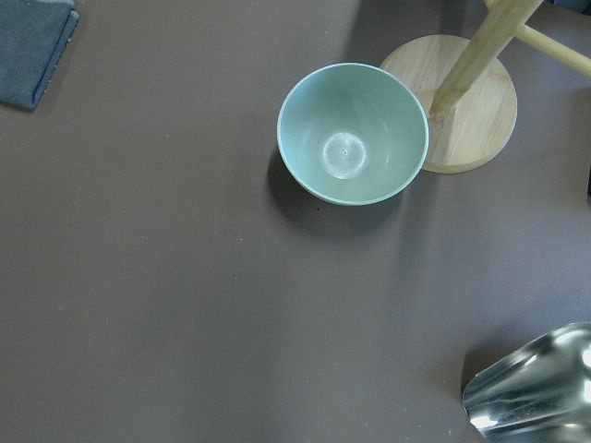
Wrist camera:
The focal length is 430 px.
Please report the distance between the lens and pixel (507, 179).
430 mm
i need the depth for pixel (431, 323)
399 mm
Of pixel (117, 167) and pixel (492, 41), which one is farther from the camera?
Pixel (117, 167)
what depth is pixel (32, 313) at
392 mm
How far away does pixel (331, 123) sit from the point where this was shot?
422 mm
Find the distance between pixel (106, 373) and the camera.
383 mm
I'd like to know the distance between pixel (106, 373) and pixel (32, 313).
90 mm
